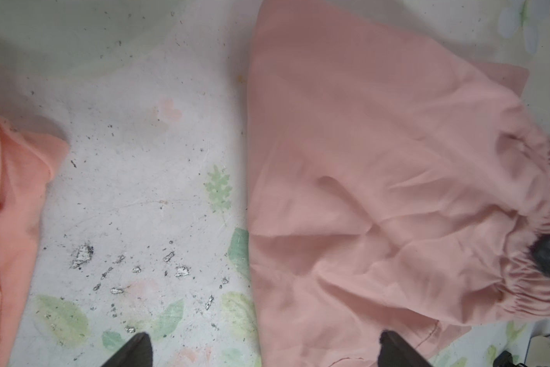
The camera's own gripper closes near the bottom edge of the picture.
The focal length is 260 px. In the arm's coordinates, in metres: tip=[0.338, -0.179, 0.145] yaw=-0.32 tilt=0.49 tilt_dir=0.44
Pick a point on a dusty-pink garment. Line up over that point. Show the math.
Dusty-pink garment: pixel (409, 178)
Spot straight below the gripper: (206, 245)
Gap right in the picture ≈ 0.127 m
Gap up in the picture ≈ 0.054 m
Picture right, in the arm's axes = (cos(yaw), sin(yaw)) = (cos(-0.32), sin(-0.32)) = (0.949, -0.315)
Picture up, in the arm's axes = (-sin(yaw), cos(yaw)) = (0.315, 0.949)
Move = gap right · picture right + gap up · picture up = 0.127 · (0.949, -0.315) + 0.054 · (0.315, 0.949) = (0.138, 0.011) m
New position = tip + move = (0.338, -0.179) + (0.138, 0.011) = (0.476, -0.168) m
Length of the move = √(0.138² + 0.011²) = 0.138 m
Lined up to begin with (within 0.02 m)? 0.138 ≥ 0.02, so no
